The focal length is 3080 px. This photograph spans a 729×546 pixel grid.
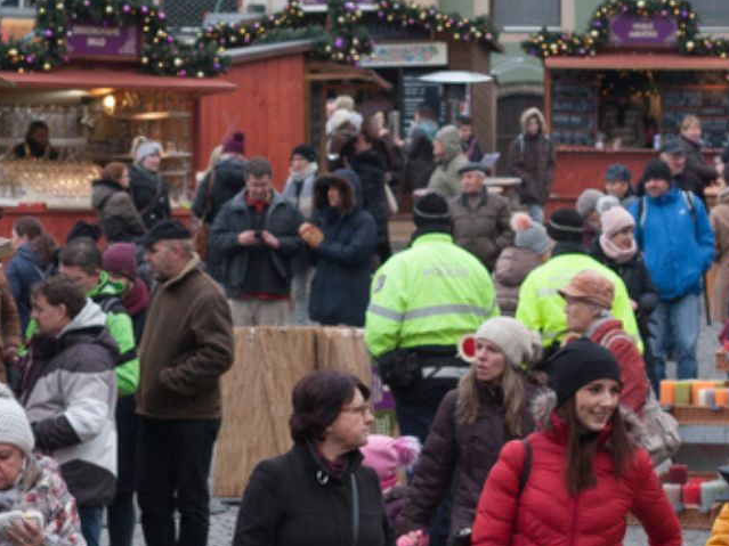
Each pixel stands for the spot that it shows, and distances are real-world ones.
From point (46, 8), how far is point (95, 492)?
17.0 metres

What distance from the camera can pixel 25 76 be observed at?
1149 inches

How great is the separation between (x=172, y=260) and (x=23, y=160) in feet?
52.1

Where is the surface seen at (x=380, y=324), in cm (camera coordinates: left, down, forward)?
(-8, 26, 1538)

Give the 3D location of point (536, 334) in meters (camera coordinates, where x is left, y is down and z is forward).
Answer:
(-0.78, 0.28, 14.00)

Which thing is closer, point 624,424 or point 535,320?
point 624,424

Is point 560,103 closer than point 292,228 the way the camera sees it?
No

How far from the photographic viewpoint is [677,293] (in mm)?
21095

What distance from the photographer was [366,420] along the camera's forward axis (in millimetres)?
9343

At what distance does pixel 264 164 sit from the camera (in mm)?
21836

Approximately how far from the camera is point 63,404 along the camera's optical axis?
499 inches

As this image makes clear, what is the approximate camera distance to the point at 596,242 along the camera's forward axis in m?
20.9

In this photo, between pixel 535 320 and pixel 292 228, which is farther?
pixel 292 228

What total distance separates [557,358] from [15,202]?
65.8 feet

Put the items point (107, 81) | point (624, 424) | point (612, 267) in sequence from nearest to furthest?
1. point (624, 424)
2. point (612, 267)
3. point (107, 81)

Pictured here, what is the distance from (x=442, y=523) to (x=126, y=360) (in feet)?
5.70

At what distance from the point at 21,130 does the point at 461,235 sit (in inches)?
415

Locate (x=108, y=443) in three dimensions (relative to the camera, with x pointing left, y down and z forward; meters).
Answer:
(1.08, 0.72, 12.96)

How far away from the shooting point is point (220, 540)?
670 inches

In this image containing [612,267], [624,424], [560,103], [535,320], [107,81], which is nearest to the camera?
[624,424]

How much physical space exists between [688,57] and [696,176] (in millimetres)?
11170

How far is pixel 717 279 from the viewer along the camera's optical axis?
26.5 meters

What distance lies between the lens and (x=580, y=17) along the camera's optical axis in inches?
1799
